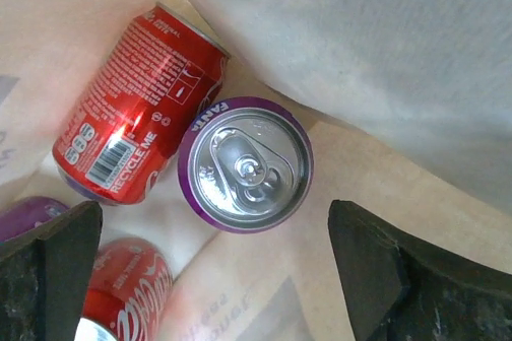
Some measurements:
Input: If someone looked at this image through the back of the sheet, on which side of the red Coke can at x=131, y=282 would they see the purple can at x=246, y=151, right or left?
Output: left
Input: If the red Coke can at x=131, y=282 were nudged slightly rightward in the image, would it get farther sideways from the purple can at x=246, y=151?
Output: no
